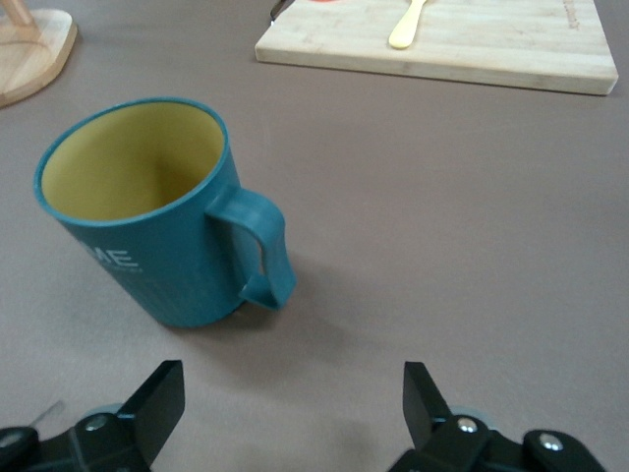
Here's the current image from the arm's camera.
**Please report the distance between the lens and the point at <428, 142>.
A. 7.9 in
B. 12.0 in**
B. 12.0 in

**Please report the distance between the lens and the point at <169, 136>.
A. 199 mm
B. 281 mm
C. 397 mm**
A. 199 mm

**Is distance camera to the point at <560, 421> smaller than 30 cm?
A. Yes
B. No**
A. Yes

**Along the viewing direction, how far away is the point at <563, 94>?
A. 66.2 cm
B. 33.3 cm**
B. 33.3 cm

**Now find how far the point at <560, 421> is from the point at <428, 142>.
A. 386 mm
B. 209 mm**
B. 209 mm

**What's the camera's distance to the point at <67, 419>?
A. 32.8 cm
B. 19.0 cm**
B. 19.0 cm

